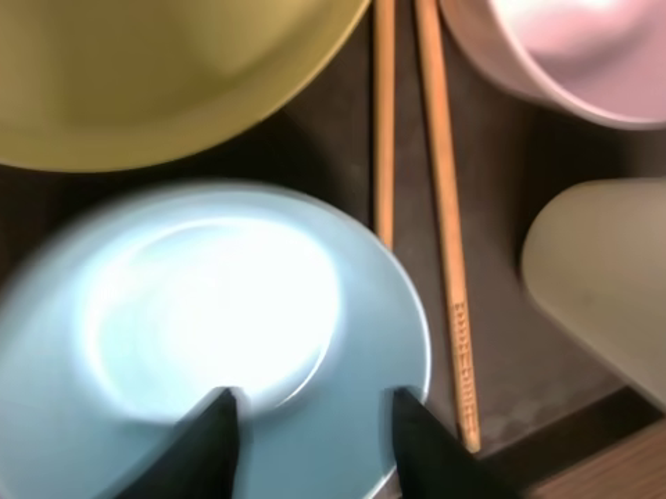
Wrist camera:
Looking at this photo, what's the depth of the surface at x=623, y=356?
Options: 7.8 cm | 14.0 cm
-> 14.0 cm
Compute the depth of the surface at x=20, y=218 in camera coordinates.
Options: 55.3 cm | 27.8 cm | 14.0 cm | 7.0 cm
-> 14.0 cm
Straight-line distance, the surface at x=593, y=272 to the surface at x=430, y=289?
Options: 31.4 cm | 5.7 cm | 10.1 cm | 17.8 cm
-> 5.7 cm
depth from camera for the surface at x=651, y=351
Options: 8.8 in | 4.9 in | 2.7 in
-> 4.9 in
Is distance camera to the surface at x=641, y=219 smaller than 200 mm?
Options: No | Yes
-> Yes
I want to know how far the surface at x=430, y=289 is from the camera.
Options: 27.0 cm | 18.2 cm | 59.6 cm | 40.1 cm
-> 18.2 cm
